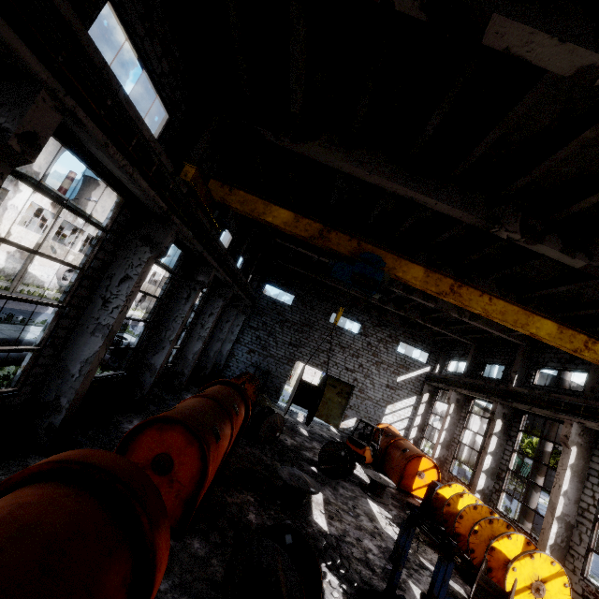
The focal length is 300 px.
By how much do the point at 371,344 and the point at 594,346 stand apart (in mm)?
16962

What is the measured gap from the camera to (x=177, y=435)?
688 centimetres

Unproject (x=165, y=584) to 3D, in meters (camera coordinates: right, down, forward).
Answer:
(-2.37, 5.04, 5.29)

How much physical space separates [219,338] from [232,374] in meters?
5.53

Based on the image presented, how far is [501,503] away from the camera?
15.2 metres

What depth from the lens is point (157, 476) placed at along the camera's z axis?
265 inches

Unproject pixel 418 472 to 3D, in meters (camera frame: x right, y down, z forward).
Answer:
(6.54, 9.47, 16.42)

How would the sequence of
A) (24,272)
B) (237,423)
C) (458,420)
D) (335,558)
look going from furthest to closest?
(24,272)
(458,420)
(237,423)
(335,558)

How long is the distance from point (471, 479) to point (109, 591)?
2187cm

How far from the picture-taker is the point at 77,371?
24.5ft

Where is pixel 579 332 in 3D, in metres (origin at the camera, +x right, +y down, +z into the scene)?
(8.95, 1.06, 9.56)

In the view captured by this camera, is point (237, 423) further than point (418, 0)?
Yes

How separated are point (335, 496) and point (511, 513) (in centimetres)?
2172

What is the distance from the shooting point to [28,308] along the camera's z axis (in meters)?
22.5

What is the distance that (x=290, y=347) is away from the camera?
25.7m

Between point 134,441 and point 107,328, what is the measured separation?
9.46 ft

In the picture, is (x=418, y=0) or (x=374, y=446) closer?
(x=418, y=0)

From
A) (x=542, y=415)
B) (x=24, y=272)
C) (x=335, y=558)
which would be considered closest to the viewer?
(x=335, y=558)

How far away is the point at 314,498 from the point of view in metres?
11.0

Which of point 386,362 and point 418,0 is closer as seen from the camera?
point 418,0

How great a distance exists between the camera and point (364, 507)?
39.7 ft

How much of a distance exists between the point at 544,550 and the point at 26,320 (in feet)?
95.6

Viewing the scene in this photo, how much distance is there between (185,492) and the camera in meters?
6.70
